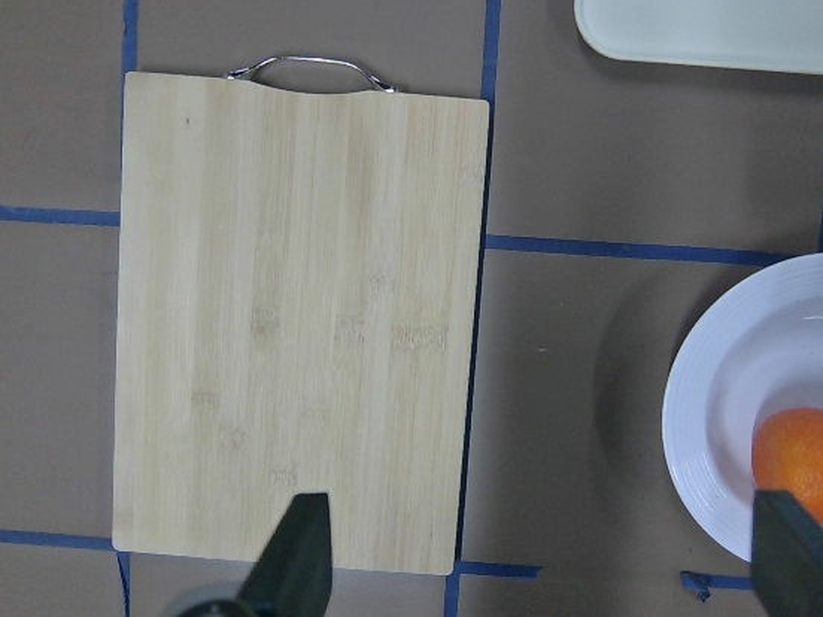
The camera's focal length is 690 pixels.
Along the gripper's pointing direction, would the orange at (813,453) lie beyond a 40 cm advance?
no
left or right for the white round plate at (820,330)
right
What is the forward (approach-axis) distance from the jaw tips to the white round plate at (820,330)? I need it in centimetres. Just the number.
32.0
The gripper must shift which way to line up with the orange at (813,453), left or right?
right
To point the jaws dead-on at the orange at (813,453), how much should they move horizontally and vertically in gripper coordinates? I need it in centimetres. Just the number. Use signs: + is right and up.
(19.2, -9.2)
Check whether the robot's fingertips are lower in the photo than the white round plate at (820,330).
yes
